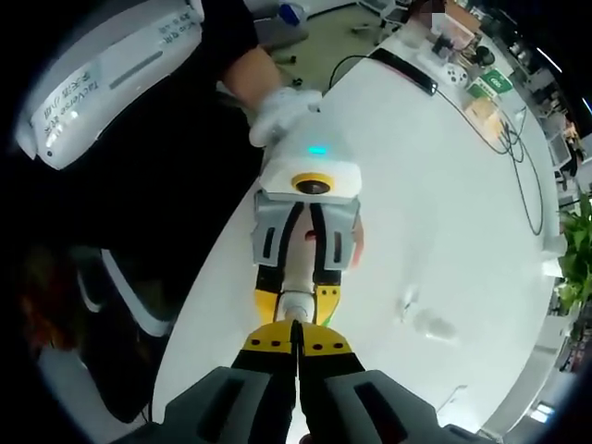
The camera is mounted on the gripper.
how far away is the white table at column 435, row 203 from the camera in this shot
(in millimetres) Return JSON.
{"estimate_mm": 258}
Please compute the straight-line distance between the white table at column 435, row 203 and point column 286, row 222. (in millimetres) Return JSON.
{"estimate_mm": 241}
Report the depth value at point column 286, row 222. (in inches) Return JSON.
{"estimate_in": 6.7}
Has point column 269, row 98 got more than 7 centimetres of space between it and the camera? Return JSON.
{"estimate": true}
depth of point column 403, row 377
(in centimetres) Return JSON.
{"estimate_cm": 22.4}
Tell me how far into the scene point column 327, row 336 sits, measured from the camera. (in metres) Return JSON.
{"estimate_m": 0.089}
